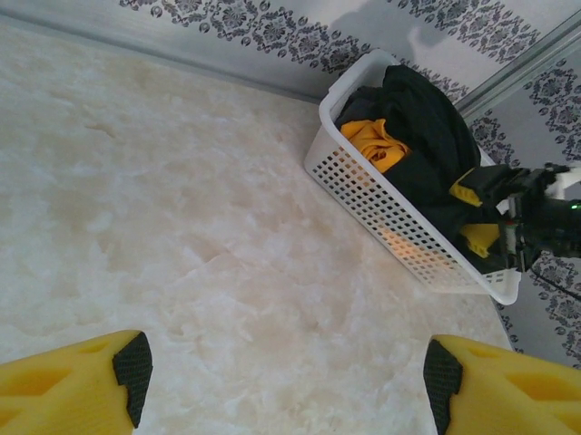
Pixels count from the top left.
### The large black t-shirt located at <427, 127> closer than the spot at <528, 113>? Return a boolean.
True

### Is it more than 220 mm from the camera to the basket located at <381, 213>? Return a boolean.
True

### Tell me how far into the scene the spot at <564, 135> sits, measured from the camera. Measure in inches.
Looks like 23.6 in.

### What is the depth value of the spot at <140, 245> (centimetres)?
Close to 33.7 cm.

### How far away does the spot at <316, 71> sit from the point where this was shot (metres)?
Its depth is about 0.564 m.

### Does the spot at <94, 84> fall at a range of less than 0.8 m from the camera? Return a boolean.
True

